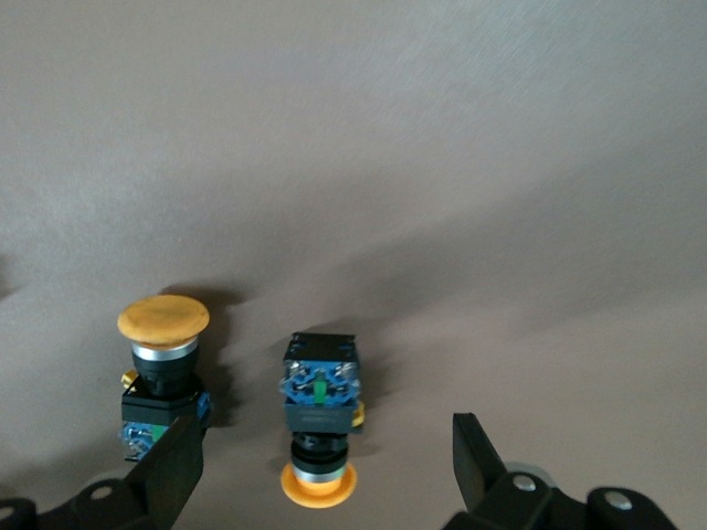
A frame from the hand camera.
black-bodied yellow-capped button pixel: (319,424)
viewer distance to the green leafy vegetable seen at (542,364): No green leafy vegetable in this image
